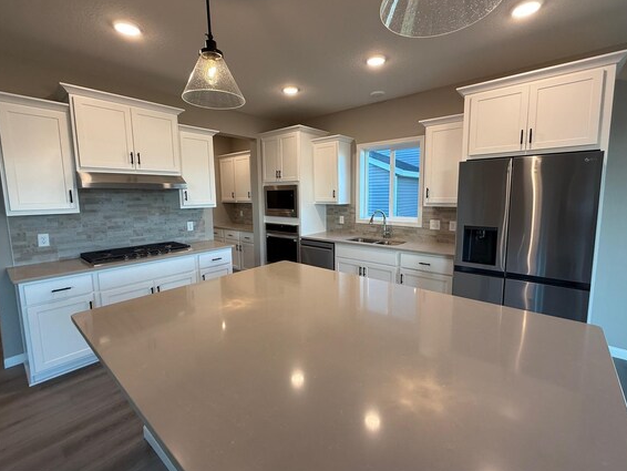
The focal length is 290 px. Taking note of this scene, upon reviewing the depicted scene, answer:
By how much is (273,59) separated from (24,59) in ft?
6.74

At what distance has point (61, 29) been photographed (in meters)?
2.08

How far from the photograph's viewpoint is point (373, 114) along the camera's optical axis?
3.84 m

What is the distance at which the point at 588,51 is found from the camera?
2.36 metres

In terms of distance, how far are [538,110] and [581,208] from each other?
820mm

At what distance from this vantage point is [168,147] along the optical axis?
119 inches

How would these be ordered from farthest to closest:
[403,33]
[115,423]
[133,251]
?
[133,251]
[115,423]
[403,33]

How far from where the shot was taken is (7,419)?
2037 mm

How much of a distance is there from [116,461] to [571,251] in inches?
127

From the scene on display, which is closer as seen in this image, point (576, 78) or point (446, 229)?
point (576, 78)

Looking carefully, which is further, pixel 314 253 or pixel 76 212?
pixel 314 253

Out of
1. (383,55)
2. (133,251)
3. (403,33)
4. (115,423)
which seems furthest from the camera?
(133,251)

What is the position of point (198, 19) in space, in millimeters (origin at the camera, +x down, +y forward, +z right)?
(-1462, 1975, -769)

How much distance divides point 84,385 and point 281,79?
10.4 feet

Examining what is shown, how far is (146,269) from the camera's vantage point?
2797mm

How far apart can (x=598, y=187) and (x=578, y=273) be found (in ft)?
2.05

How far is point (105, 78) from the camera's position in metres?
2.91

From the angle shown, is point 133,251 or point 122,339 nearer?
point 122,339

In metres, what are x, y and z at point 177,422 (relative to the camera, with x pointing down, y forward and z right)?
(0.45, 0.74, -0.33)

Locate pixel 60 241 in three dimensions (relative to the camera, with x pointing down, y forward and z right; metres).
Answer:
(0.04, 2.77, -2.29)

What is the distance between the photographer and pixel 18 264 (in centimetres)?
258

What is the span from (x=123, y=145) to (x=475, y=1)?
2.86 meters

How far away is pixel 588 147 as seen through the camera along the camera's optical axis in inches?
80.0
